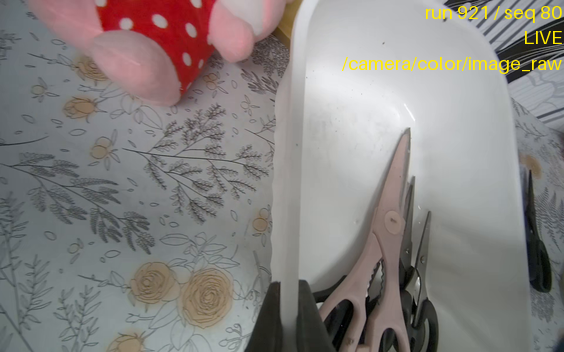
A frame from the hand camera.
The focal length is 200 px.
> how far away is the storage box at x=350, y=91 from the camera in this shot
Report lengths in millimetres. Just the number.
161
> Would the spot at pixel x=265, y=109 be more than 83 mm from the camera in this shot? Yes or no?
Yes
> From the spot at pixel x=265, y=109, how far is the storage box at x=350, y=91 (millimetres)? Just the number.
85
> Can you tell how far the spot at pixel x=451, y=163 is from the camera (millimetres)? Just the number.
167
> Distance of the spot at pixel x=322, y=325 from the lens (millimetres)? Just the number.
65
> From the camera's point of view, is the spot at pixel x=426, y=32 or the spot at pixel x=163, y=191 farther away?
spot at pixel x=163, y=191
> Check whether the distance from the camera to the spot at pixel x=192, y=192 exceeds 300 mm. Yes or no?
No
